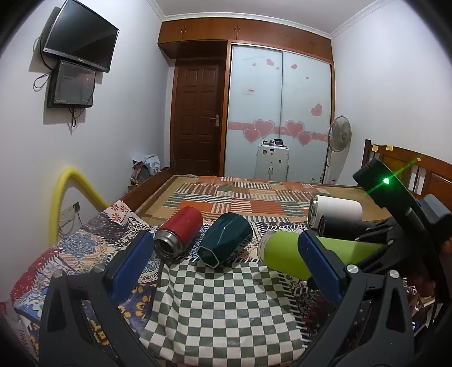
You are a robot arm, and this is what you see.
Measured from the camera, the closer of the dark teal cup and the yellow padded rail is the dark teal cup.
